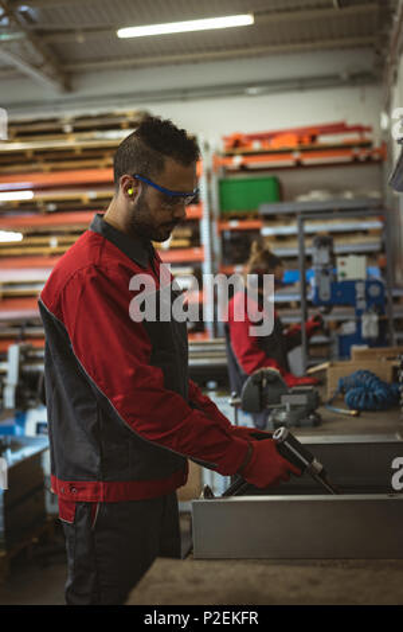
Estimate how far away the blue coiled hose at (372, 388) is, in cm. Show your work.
Edge pixels: (336, 391), (399, 391)
Real size ~ 27.6 cm
Size in the image = 399 - 336 = 63 px
Focal length ~ 670 px
Distance = focal length * real size / size in the image = 670 * 27.6 / 63 = 293.5 cm
